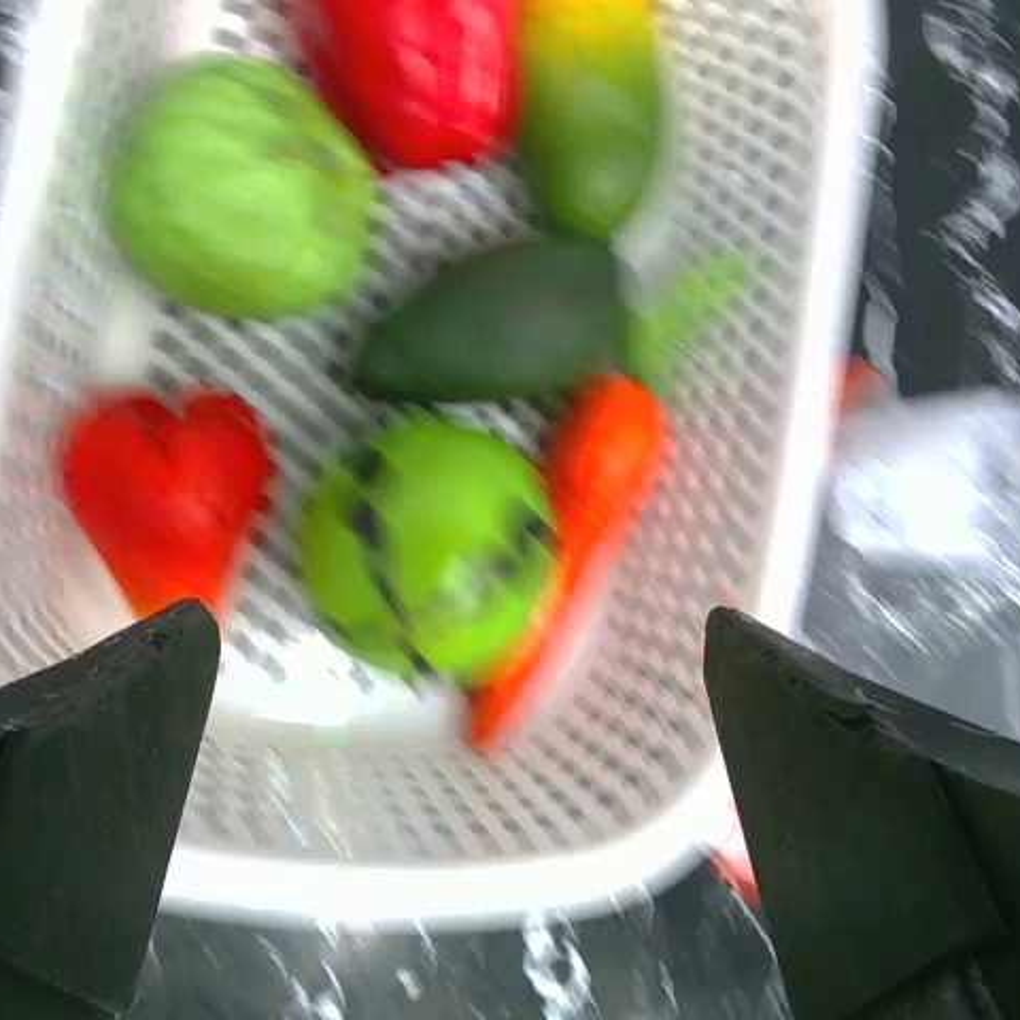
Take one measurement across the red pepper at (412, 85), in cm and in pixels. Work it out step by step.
Actual span ≈ 6.4 cm
Endpoints: (317, 85), (515, 85)
Apparent span = 515 − 317 = 198 px
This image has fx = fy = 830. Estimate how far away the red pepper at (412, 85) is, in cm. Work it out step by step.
Depth = focal length × actual span ÷ apparent span = 830 × 6.4 ÷ 198 = 26.8 cm
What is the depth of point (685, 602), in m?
0.29
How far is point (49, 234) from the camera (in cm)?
19.5
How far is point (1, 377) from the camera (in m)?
0.19
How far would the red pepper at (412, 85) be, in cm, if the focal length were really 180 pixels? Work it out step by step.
Depth = focal length × actual span ÷ apparent span = 180 × 6.4 ÷ 198 = 5.8 cm
